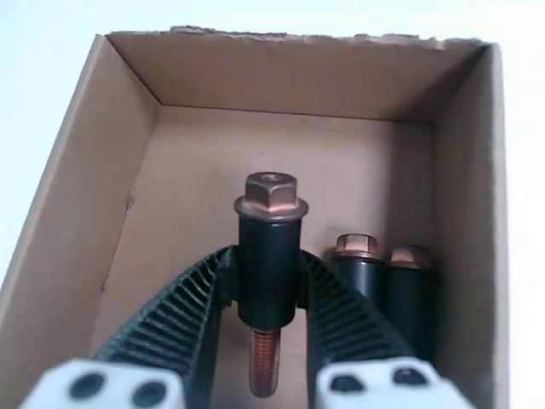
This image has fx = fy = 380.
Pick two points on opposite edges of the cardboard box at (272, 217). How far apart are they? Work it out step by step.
Physical size ~ 16.0 cm
Edge pixels: (27, 217), (505, 217)
Size in the image = 505 - 27 = 478 px
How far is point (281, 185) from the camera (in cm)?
11.3
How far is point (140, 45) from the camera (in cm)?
16.7
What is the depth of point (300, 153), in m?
0.190
